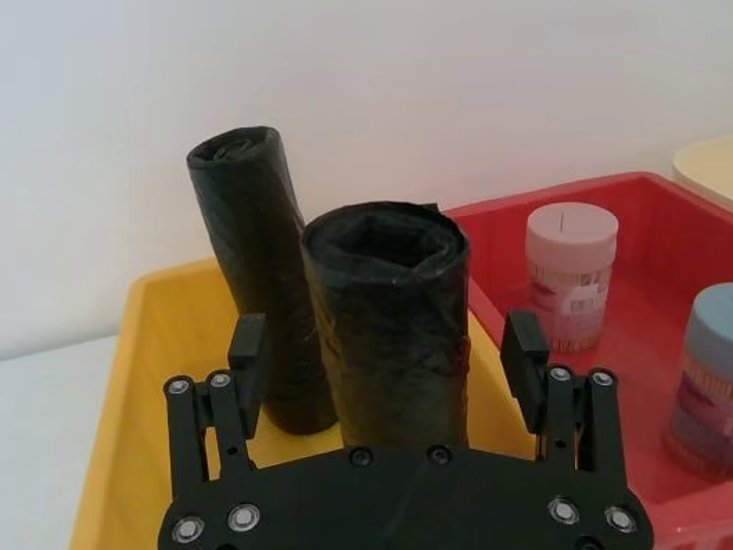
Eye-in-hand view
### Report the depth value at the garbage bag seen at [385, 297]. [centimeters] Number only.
13.1

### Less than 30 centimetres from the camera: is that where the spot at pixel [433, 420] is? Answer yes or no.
yes

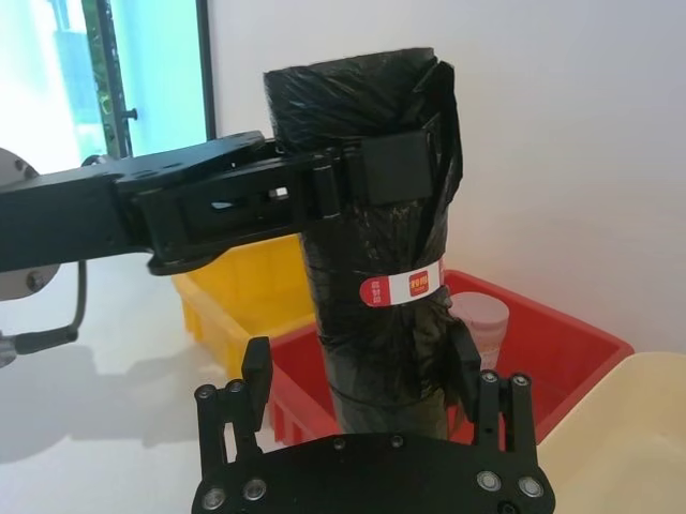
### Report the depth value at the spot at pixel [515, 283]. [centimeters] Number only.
45.0

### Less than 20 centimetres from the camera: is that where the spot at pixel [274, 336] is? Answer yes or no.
no

